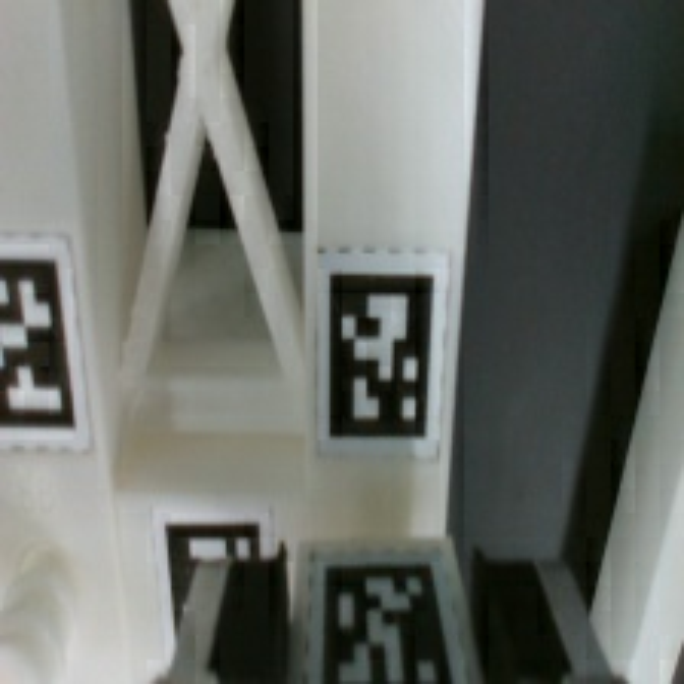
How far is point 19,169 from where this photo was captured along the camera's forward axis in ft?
0.38

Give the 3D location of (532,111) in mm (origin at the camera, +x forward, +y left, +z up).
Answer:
(182, -70, 48)

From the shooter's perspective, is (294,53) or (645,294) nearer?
(294,53)

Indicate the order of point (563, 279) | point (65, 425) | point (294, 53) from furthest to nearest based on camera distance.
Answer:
1. point (563, 279)
2. point (294, 53)
3. point (65, 425)

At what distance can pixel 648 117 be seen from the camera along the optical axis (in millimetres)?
184

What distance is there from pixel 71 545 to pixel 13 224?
0.05 meters

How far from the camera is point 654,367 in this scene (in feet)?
0.67

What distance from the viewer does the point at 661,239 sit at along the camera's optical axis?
0.20 m

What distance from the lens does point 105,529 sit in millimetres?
138

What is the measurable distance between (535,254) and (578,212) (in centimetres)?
1.8

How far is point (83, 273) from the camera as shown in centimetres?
12.1

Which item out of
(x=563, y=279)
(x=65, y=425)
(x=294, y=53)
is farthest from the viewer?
(x=563, y=279)

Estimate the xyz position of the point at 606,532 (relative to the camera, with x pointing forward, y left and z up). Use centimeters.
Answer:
(22.9, -12.3, -5.2)

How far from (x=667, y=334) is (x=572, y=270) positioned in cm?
4.2

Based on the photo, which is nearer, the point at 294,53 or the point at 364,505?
the point at 364,505

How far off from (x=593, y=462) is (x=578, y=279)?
0.05m

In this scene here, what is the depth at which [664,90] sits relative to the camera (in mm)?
182

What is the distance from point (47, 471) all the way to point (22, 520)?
0.01 metres

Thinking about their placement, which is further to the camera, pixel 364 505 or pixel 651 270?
pixel 651 270

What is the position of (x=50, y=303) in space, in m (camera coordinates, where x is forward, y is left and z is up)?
(0.122, 0.075, 0.005)

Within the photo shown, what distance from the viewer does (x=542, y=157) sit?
0.19 metres

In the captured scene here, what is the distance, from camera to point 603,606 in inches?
9.14
